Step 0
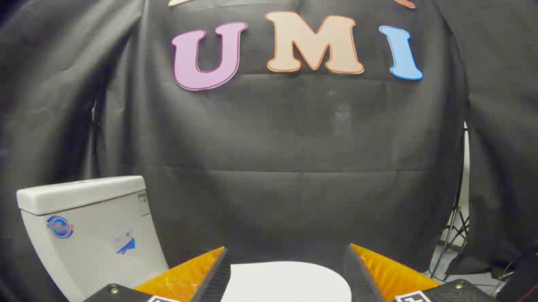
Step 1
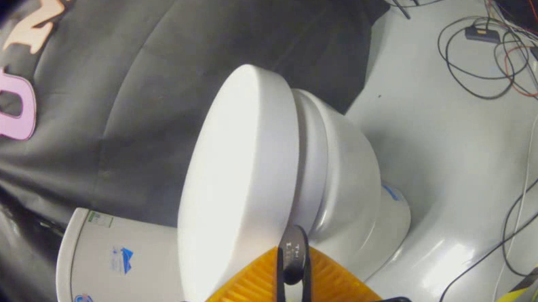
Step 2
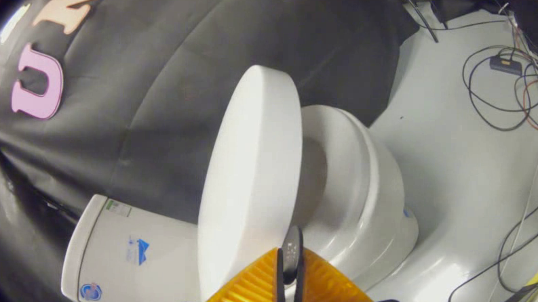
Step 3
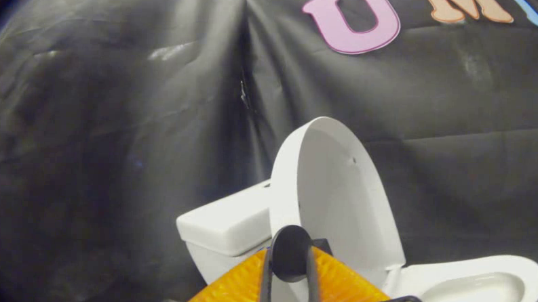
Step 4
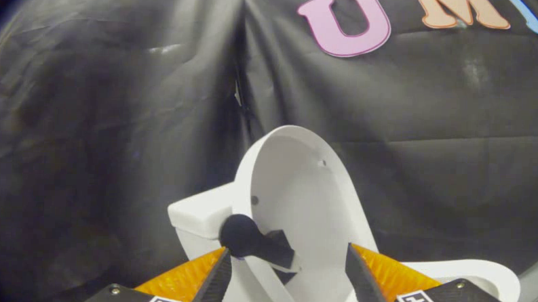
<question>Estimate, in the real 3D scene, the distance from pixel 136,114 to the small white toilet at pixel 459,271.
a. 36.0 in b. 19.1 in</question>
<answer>a.</answer>
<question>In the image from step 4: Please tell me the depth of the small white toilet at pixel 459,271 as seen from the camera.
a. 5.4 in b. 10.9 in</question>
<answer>b.</answer>
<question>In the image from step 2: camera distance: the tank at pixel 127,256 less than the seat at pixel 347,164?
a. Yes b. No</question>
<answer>b.</answer>
